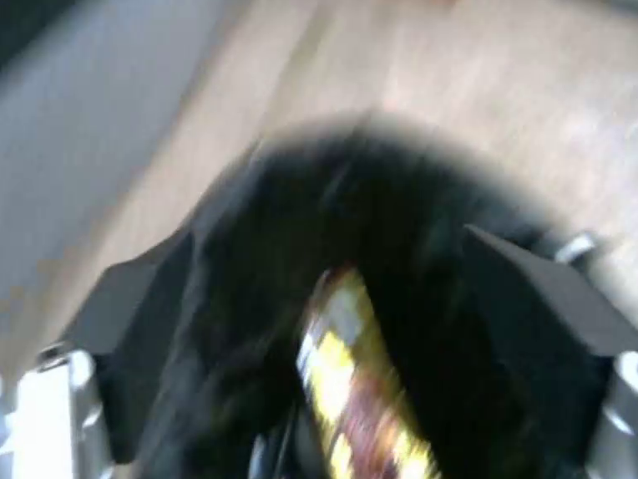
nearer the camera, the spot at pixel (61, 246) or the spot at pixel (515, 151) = spot at pixel (61, 246)
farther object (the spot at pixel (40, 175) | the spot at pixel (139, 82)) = spot at pixel (139, 82)
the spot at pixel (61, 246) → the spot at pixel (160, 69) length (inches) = 8.2
